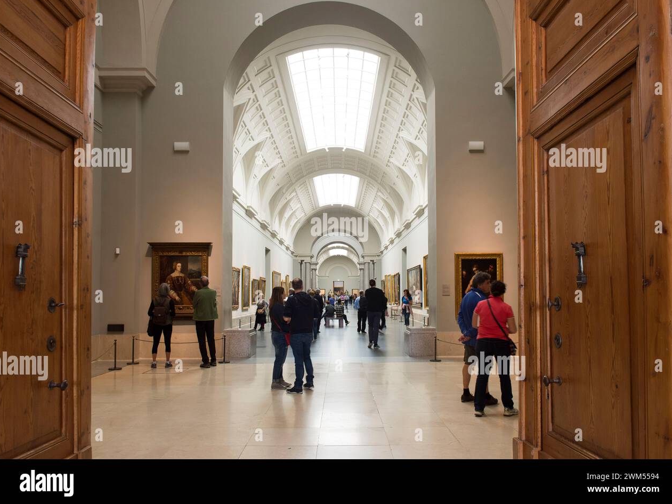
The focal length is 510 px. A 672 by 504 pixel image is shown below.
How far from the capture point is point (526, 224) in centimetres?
412

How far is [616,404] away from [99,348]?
11.5m

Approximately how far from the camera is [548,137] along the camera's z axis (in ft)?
12.8

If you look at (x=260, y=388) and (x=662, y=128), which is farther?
(x=260, y=388)

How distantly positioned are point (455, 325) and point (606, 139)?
9598mm

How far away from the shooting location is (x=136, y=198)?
1211cm

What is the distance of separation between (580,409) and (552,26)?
280cm

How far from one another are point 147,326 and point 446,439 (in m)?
8.92

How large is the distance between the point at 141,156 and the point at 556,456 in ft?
37.6

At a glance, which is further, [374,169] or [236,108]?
[374,169]

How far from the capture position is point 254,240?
23371 millimetres

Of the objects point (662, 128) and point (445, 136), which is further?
point (445, 136)

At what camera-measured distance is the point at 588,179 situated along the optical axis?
332 cm

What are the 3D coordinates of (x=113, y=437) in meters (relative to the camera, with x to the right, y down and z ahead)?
(-2.41, 2.01, 5.49)

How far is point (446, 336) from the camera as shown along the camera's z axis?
40.4ft

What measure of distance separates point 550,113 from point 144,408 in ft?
20.1

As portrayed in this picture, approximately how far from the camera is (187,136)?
40.9 feet

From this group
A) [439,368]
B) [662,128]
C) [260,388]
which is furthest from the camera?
[439,368]

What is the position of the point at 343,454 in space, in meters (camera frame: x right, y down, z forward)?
(0.07, 1.95, 4.86)

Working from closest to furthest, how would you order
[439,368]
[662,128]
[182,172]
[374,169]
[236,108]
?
[662,128]
[439,368]
[182,172]
[236,108]
[374,169]

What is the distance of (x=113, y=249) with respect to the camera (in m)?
12.1

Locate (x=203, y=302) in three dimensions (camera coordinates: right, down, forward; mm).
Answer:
(-2800, 1068, 10729)

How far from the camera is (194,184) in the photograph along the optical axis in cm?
1238
